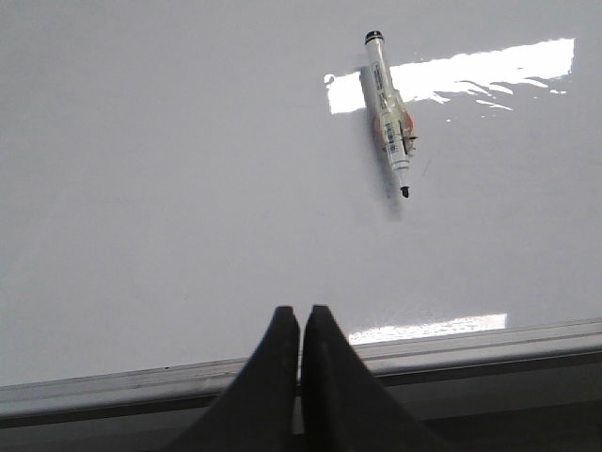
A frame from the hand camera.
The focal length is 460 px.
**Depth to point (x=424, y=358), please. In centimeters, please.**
30.9 centimeters

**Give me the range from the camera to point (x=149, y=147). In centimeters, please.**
36.5 centimeters

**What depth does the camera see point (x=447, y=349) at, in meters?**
0.312 meters

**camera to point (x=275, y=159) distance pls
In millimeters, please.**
360 millimeters

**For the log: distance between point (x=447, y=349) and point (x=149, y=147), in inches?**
10.4 inches

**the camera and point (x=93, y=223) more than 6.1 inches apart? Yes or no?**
yes

